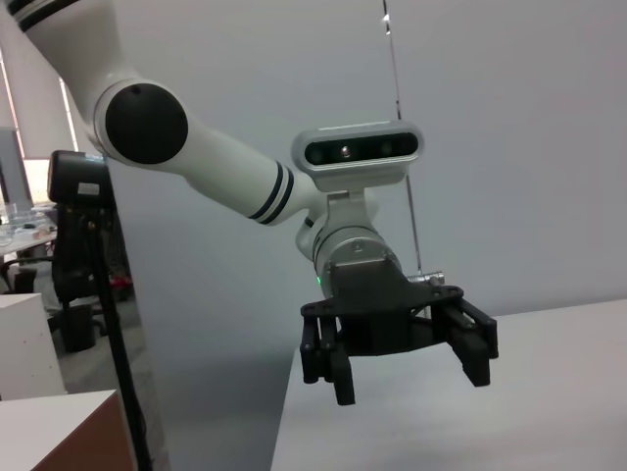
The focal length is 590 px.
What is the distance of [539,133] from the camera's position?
2.656ft

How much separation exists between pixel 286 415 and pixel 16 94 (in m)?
3.142

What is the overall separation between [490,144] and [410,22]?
19.7 centimetres

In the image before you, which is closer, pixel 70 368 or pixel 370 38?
pixel 370 38

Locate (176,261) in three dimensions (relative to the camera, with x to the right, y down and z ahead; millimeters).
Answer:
(-211, 36, 876)

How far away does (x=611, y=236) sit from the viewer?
82.6 centimetres

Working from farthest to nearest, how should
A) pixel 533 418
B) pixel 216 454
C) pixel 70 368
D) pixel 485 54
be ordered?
pixel 70 368
pixel 216 454
pixel 485 54
pixel 533 418

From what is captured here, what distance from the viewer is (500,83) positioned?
802 mm

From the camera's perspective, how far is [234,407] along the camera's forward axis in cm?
91.2

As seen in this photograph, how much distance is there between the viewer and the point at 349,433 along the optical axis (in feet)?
1.946

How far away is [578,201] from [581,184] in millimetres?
23

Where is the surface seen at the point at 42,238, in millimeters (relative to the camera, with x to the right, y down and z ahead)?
(-1288, 10, 2779)

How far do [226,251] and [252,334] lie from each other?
13.0 cm

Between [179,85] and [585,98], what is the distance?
21.68 inches

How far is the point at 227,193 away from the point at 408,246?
0.404 m

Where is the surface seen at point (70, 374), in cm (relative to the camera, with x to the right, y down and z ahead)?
(-101.1, 55.6, 242.2)

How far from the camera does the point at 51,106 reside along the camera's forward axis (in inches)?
126.43

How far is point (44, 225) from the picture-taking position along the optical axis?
292.3cm

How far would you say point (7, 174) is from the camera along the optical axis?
2916 mm

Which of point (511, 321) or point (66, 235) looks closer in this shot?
point (511, 321)

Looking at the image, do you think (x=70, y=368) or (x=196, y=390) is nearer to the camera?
(x=196, y=390)

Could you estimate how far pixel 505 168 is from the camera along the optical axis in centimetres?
82.2

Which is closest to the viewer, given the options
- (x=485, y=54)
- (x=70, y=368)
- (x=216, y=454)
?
(x=485, y=54)
